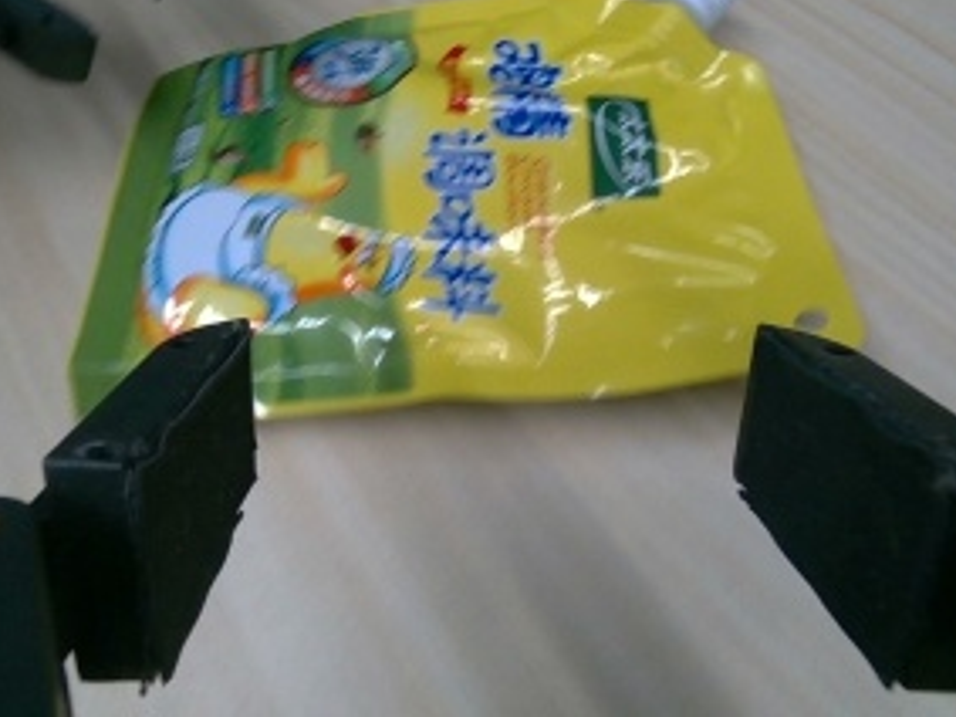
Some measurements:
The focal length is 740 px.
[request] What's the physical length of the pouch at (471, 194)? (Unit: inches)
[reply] 8.1 inches
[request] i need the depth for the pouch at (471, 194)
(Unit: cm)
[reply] 20.4 centimetres
